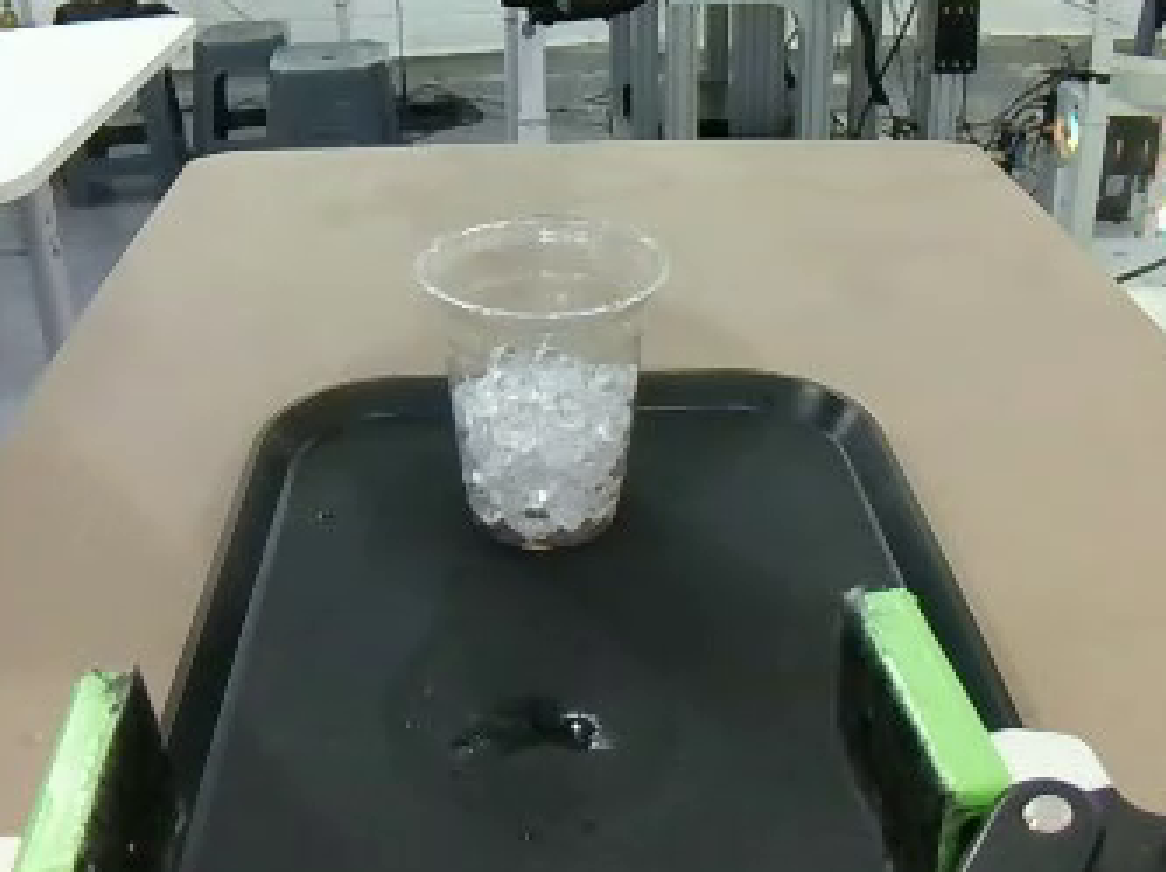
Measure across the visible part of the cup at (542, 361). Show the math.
True size ≈ 12.7 cm
Edges: (542, 218), (542, 548)
Apparent size = 548 - 218 = 330 px
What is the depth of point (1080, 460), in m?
0.51
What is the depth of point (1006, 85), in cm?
263.9
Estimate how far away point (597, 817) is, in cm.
35.1
